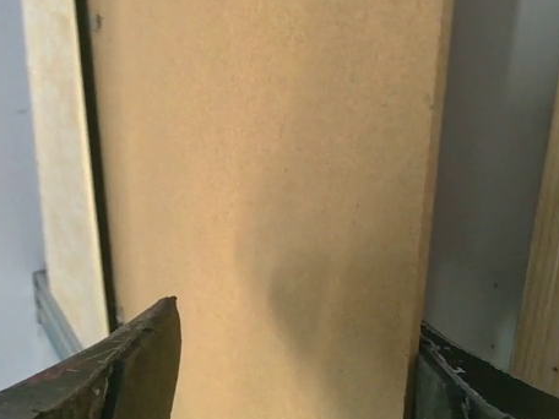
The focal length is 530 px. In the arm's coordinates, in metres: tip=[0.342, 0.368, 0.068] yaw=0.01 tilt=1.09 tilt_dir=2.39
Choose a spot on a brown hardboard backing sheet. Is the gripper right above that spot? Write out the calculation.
Brown hardboard backing sheet: pixel (271, 38)
Going straight down, the gripper lands at: (306, 301)
Offset right in the image ≈ -0.019 m
Offset up in the image ≈ 0.075 m
Image right, in the arm's axes = (cos(yaw), sin(yaw)) = (cos(0.01), sin(0.01)) = (1.000, 0.010)
Image up, in the arm's axes = (-sin(yaw), cos(yaw)) = (-0.010, 1.000)
Move = offset right × image right + offset up × image up = -0.019 × (1.000, 0.010) + 0.075 × (-0.010, 1.000) = (-0.020, 0.075) m
Target = tip + move = (0.342, 0.368) + (-0.020, 0.075) = (0.322, 0.443) m
Length of the move = √((-0.020)² + 0.075²) = 0.078 m
Lined up (within 0.02 m)? 0.078 ≥ 0.02, so no
